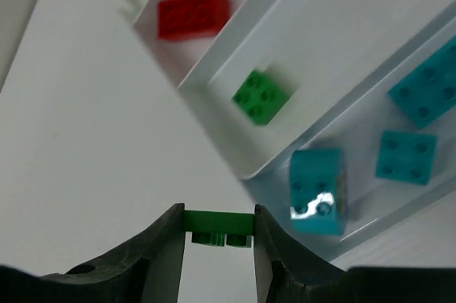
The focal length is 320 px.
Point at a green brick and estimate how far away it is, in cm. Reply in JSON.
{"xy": [259, 97], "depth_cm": 24.2}
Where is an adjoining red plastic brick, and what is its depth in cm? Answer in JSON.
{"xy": [198, 15], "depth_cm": 26.5}
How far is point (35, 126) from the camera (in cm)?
46.2
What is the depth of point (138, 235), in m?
0.104
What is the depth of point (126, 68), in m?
0.348
